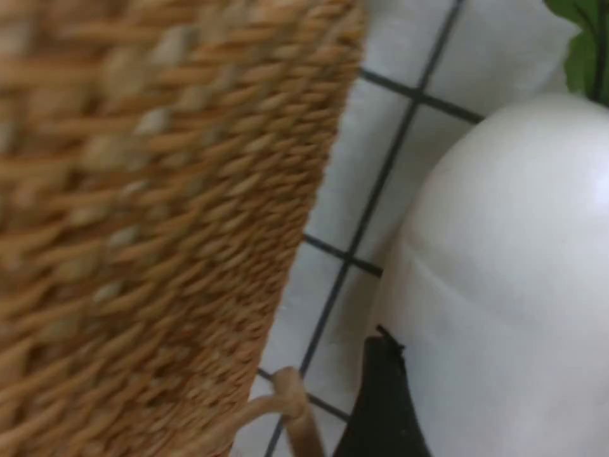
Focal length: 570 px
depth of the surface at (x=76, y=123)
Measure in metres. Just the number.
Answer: 0.06
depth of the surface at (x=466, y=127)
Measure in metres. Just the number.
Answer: 0.14
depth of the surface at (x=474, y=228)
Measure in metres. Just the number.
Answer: 0.11
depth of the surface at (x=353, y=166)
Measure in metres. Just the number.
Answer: 0.16
